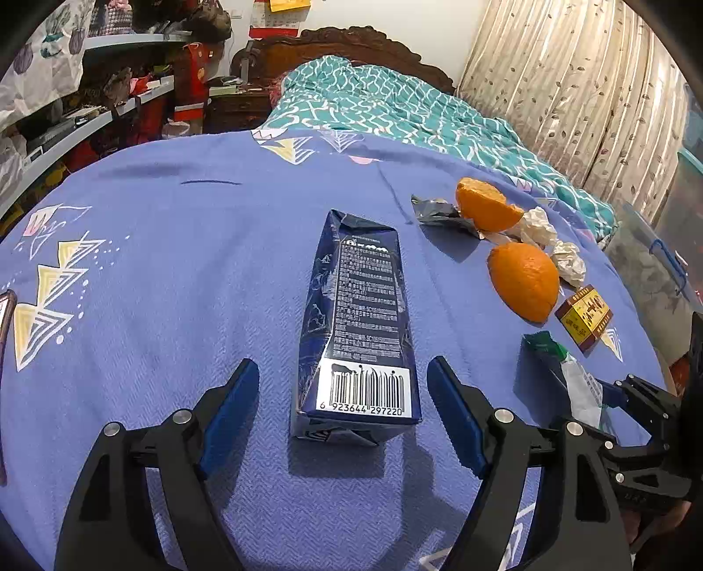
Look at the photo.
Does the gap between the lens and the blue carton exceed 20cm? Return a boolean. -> False
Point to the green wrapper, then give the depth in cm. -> (567, 374), 12.4cm
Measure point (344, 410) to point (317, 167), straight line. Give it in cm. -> 32.6cm
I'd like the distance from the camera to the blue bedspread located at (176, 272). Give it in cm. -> 16.1cm
